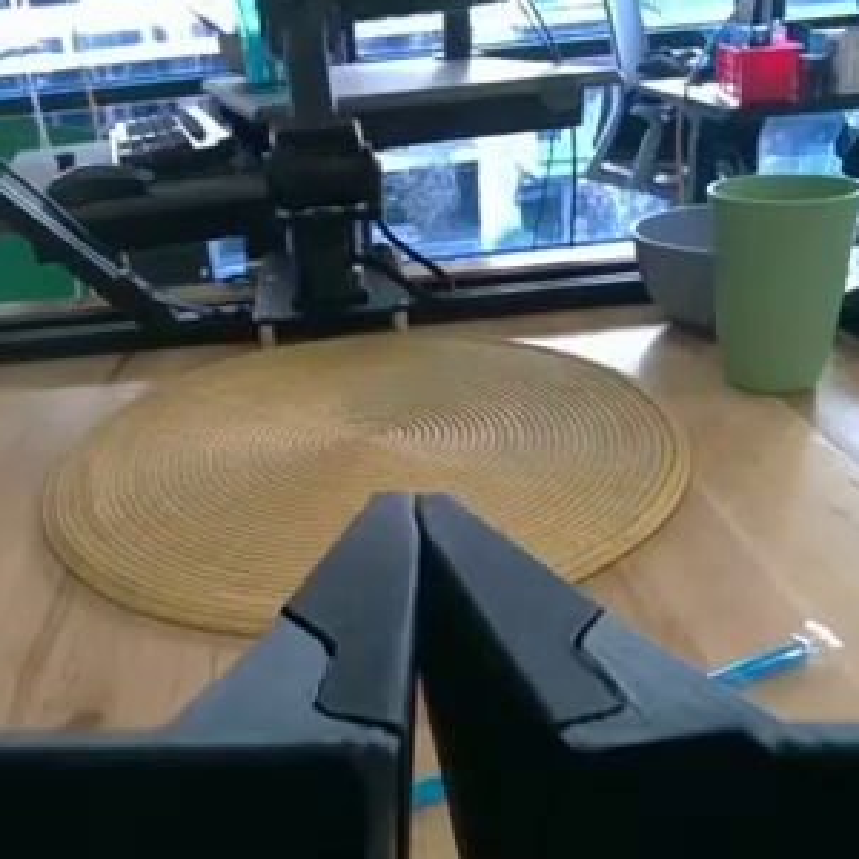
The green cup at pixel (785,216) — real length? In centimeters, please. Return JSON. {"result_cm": 14}
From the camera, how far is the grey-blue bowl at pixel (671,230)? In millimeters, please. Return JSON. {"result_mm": 712}
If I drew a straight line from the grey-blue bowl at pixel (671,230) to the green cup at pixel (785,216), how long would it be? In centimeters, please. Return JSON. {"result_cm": 19}
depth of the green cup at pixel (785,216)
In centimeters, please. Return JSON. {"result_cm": 52}
